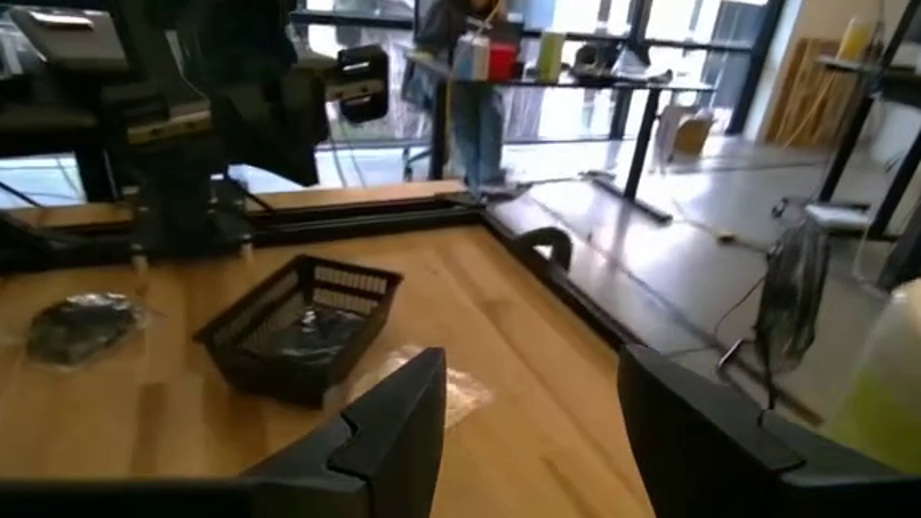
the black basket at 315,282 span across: 16.4 centimeters
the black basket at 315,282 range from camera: 51.5 centimeters
